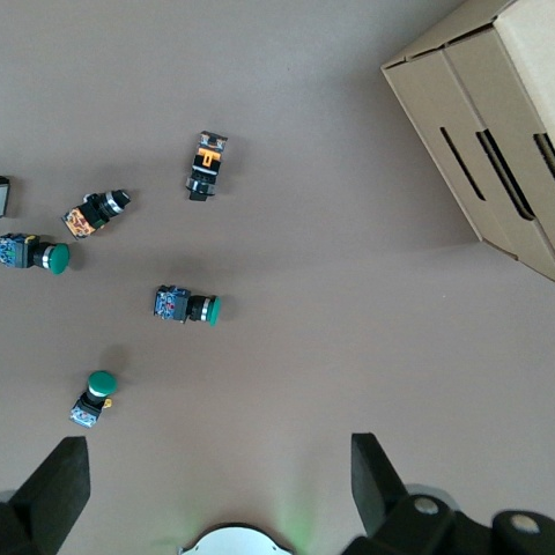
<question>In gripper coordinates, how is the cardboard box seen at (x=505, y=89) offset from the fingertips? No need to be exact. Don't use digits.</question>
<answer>right by seventeen centimetres, up by sixteen centimetres, forward by thirteen centimetres</answer>
